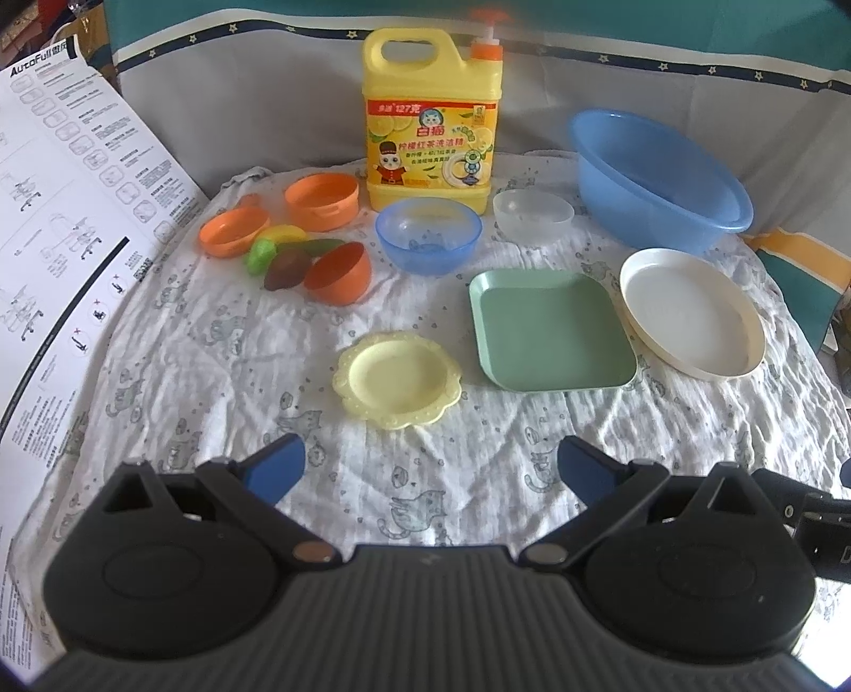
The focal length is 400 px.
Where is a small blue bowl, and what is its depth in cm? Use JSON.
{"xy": [426, 236], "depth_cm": 43.1}
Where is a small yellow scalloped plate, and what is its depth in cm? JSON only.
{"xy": [394, 380], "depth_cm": 30.6}
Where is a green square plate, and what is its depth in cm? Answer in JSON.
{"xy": [548, 328], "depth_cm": 34.7}
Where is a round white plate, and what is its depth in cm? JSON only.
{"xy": [686, 311], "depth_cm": 36.7}
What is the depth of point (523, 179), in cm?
49.5
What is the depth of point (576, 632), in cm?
4.1
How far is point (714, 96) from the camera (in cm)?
39.9
